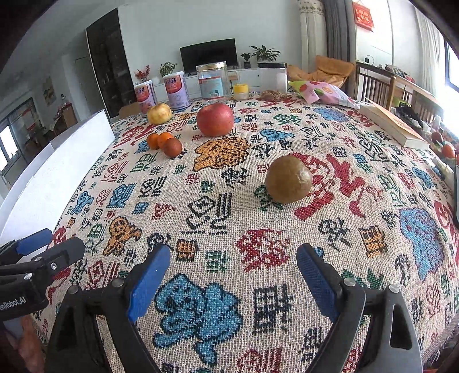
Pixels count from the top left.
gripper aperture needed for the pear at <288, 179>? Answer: Around 45 mm
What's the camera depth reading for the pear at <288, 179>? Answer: Around 154 mm
